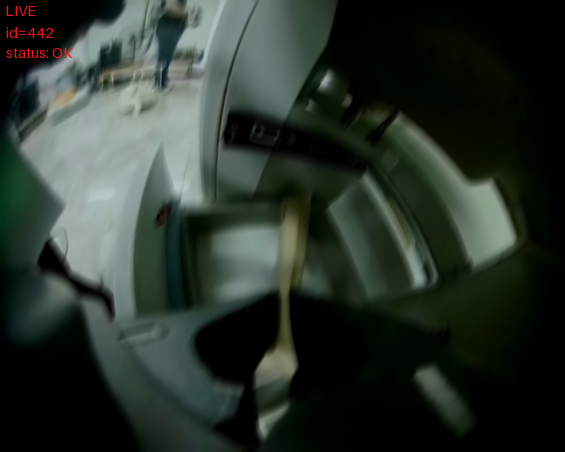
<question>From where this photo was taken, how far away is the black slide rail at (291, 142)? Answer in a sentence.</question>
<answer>In this image, the depth of the black slide rail at (291, 142) is roughly 11.6 cm.</answer>
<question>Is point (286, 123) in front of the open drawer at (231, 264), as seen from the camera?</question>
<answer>Yes.</answer>
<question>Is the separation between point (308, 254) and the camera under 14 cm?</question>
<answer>No.</answer>
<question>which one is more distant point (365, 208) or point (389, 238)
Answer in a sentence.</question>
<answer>In terms of distance to the camera, between point (365, 208) and point (389, 238) the larger belongs to point (365, 208).</answer>
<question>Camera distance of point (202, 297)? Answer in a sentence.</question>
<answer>Seen from the camera, point (202, 297) lies at a depth of 15.2 cm.</answer>
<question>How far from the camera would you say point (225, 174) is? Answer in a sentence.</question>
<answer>The depth of point (225, 174) is 13.3 cm.</answer>
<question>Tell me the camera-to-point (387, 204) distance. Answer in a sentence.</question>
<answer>The camera sees point (387, 204) at a depth of 39.6 cm.</answer>
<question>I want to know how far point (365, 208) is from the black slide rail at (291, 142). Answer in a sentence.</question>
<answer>The distance from point (365, 208) to the black slide rail at (291, 142) is 39.5 cm.</answer>
